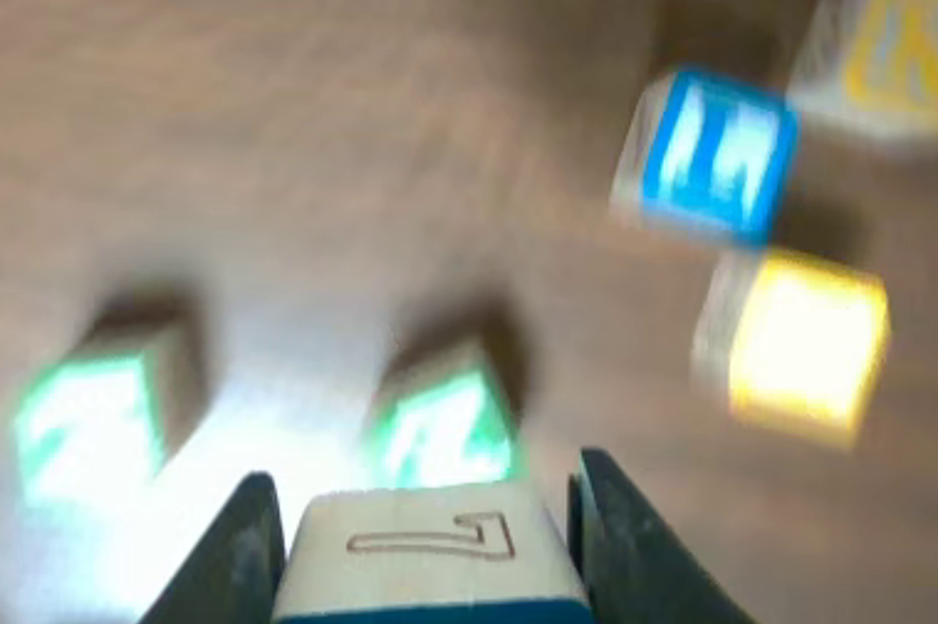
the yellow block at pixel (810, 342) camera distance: 19 centimeters
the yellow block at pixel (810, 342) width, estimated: 3 centimeters
